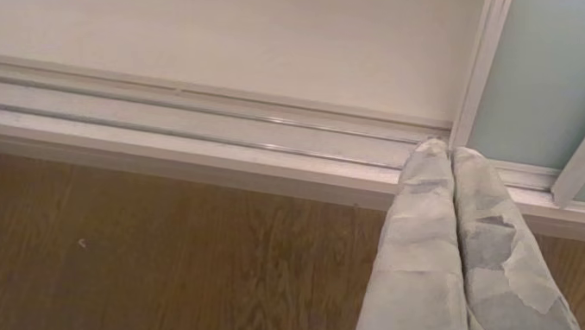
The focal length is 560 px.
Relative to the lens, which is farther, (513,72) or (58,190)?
(58,190)

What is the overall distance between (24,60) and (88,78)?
0.09 m

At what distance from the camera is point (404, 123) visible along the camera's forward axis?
75.5 centimetres

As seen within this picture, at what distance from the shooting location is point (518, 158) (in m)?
0.67

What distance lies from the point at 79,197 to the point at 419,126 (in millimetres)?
486

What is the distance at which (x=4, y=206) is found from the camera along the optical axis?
84.4 cm

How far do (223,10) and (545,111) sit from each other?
1.653ft

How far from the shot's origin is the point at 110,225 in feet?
2.67

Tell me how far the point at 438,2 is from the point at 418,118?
0.709ft

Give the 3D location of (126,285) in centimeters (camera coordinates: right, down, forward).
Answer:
(-21.3, 15.9, 77.2)

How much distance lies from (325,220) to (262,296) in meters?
0.14

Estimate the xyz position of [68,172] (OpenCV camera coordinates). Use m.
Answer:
(-0.312, 0.012, 0.859)

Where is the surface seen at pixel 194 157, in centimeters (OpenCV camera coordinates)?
(-12.6, -0.9, 78.1)

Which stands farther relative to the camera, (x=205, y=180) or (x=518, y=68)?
(x=205, y=180)

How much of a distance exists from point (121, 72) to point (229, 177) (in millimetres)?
211

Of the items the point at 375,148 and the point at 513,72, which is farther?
the point at 375,148

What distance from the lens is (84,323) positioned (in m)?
0.75

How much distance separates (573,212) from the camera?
2.175 feet

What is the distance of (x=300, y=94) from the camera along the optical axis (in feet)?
2.58

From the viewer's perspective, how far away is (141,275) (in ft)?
2.55

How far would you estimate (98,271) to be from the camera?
78.5 cm
